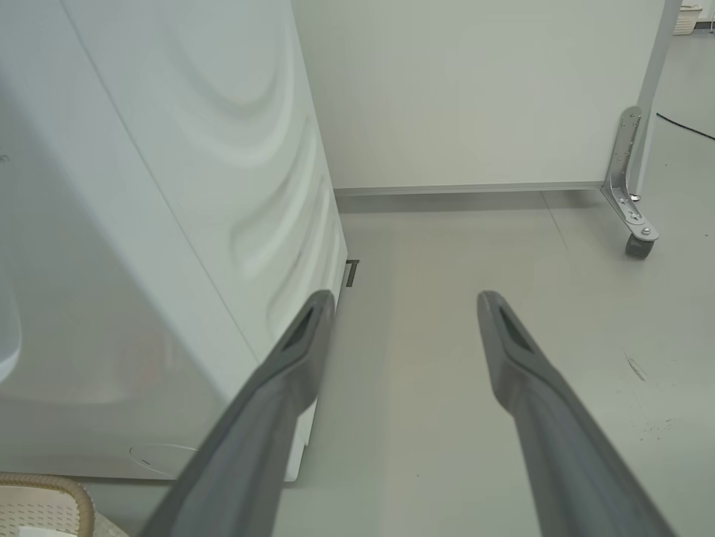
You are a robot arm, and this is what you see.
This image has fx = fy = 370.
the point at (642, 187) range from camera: 0.801 meters
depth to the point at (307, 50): 0.637 meters
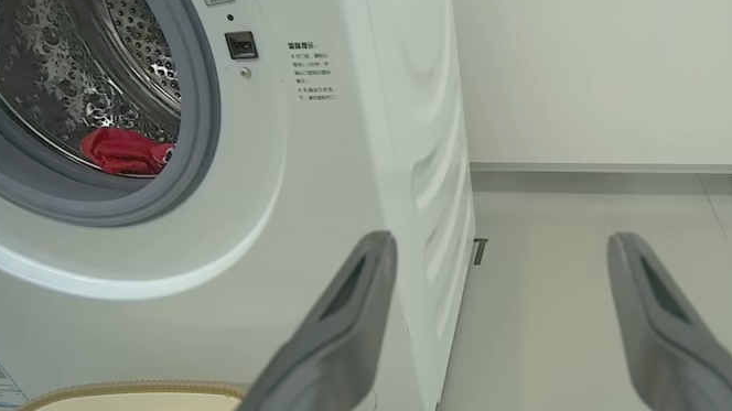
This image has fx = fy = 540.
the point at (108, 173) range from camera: 0.636 meters
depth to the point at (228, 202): 0.519 meters
